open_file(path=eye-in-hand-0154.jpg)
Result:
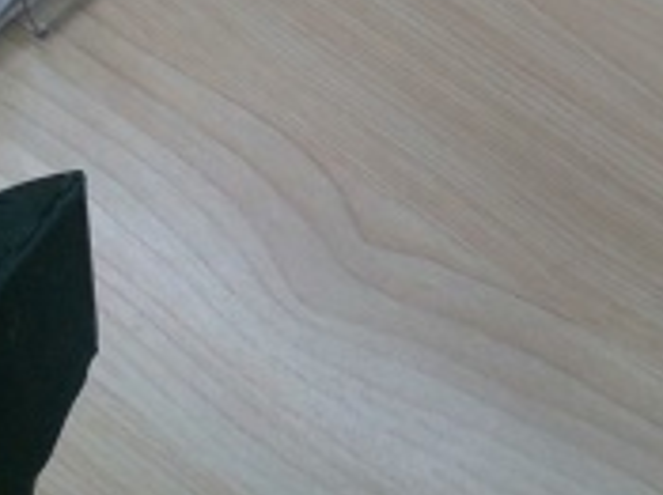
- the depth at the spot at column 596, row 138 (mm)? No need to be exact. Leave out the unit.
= 246
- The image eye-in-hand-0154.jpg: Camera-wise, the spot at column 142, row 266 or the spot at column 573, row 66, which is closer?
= spot at column 142, row 266
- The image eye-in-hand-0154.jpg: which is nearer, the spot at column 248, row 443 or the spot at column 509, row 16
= spot at column 248, row 443
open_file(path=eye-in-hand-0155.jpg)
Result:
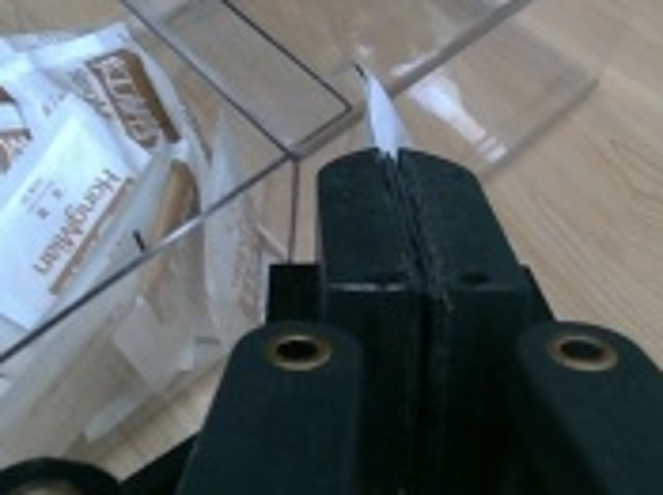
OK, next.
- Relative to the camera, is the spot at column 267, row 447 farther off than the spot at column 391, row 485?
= No
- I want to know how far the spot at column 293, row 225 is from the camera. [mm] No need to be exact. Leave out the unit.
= 220
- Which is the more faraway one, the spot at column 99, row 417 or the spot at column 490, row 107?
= spot at column 490, row 107
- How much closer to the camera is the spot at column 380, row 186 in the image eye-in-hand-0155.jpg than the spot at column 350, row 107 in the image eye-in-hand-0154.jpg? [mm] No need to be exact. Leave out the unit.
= 133
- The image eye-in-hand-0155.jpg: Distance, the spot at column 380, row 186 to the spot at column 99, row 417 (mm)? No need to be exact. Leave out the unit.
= 160
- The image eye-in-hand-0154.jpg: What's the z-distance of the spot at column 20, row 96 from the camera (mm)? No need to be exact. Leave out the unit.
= 239
